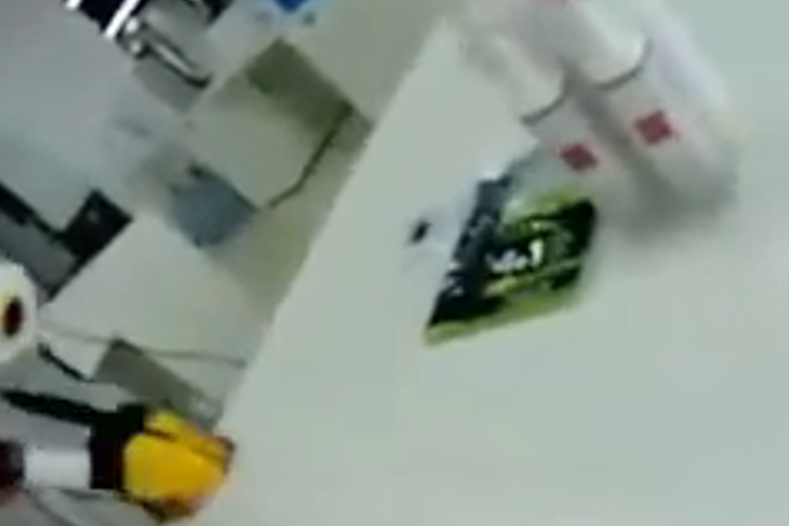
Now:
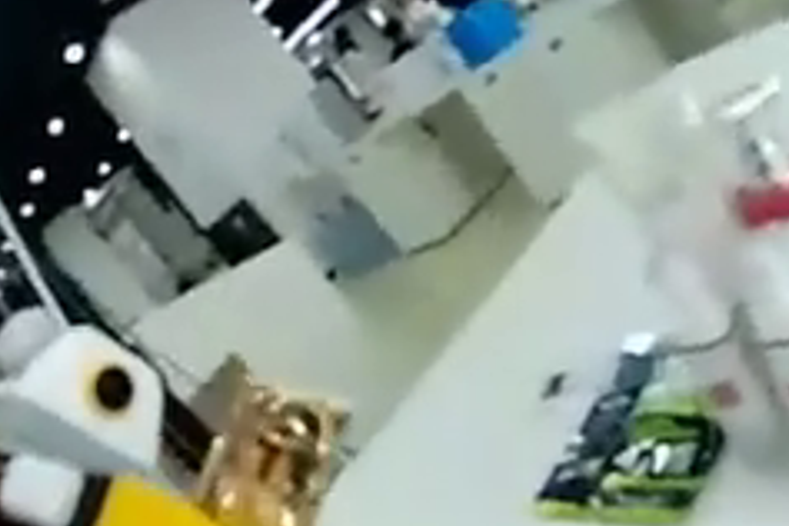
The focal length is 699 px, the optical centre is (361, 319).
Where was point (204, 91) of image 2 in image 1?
[33, 95]
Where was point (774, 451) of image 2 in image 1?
[642, 210]
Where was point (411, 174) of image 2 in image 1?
[252, 133]
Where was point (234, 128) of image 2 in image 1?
[70, 123]
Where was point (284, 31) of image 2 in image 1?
[102, 22]
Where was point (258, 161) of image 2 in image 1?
[100, 150]
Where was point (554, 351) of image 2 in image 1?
[413, 207]
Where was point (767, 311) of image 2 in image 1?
[592, 57]
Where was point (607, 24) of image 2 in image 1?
out of view
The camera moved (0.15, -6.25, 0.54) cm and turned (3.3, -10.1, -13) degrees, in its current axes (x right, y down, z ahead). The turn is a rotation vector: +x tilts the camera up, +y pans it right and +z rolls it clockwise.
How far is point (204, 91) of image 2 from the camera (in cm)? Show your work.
Match in image 1: (33, 95)
Lens distortion: too large to triangulate
Estimated depth ≈ 449.9 cm
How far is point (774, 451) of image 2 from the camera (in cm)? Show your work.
Match in image 1: (642, 210)
Lens distortion: too large to triangulate
Estimated depth ≈ 29.1 cm
